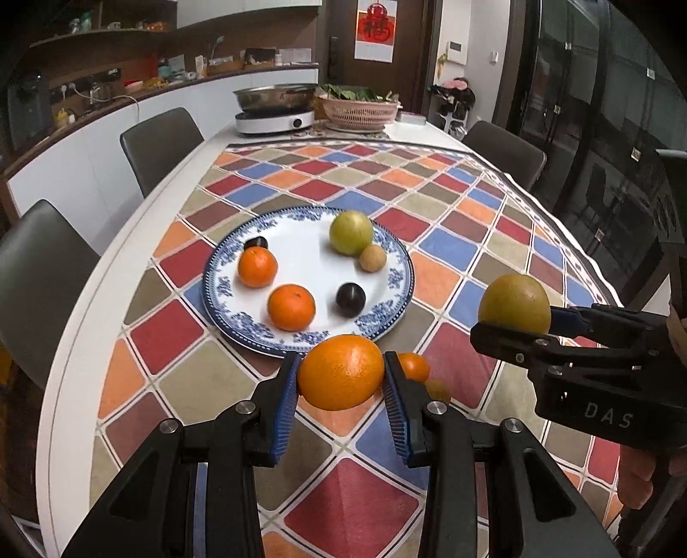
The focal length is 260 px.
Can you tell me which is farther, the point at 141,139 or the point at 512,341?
the point at 141,139

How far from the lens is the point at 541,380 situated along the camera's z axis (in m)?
0.08

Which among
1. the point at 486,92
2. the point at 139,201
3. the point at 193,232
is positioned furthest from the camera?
the point at 486,92

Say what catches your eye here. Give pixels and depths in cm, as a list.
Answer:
- blue-rimmed white plate [301,262]: 28.5 cm
- small tan fruit [372,258]: 26.8 cm
- steel pan [275,107]: 60.2 cm
- small orange [414,366]: 18.2 cm
- green apple [351,232]: 27.2 cm
- yellow-green citrus [514,304]: 12.6 cm

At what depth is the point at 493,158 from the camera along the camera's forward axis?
67.7 cm

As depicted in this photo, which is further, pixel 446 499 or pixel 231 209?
pixel 231 209

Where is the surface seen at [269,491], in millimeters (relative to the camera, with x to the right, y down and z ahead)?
(-49, 136, 138)

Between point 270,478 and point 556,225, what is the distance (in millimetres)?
657

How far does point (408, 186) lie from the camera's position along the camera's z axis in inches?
17.32

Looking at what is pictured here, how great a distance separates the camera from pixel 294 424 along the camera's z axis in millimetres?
175

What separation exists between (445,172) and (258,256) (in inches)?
18.84

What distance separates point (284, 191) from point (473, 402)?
0.39m

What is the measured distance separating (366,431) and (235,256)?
22.3 cm

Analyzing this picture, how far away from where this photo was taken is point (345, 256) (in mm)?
294

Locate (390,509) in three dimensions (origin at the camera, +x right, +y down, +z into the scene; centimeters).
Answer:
(3.4, 14.9, 13.2)

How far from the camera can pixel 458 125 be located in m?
1.70

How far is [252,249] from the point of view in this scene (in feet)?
0.81

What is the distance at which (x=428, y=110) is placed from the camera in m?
1.83
